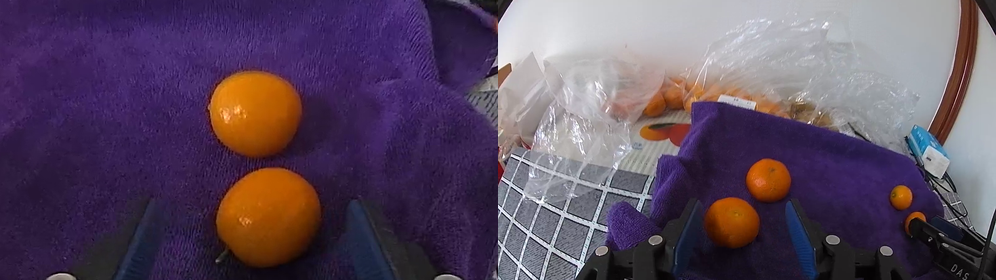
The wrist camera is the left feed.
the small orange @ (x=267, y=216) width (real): 3.0 centimeters
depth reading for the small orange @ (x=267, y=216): 12.0 centimeters
